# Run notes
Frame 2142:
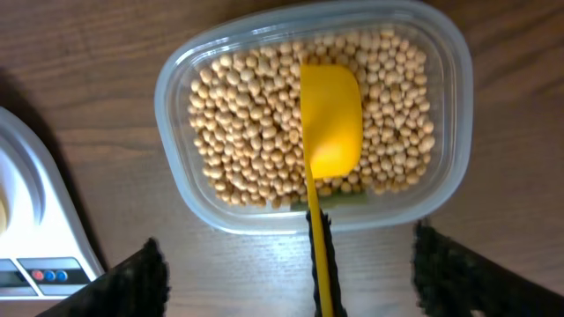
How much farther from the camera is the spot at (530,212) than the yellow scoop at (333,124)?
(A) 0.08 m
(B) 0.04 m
A
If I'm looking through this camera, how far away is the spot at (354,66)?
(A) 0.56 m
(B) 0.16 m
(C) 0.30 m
B
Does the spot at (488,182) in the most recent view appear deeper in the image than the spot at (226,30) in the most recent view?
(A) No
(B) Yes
B
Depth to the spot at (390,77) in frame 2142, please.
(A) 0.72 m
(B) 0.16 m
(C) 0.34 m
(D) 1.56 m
B
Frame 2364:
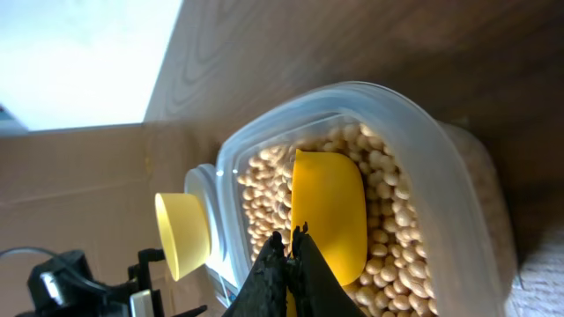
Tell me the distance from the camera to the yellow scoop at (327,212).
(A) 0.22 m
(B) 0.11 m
B
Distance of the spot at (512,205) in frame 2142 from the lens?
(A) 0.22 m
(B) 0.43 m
A
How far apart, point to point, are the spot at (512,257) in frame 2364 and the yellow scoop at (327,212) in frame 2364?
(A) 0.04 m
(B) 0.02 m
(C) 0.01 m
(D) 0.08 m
D
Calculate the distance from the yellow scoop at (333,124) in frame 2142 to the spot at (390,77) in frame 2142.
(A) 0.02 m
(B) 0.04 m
B
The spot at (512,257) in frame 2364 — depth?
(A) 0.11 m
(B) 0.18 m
A
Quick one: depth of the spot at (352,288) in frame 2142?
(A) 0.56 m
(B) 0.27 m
B
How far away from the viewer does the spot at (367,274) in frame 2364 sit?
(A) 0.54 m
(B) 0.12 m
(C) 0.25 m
B
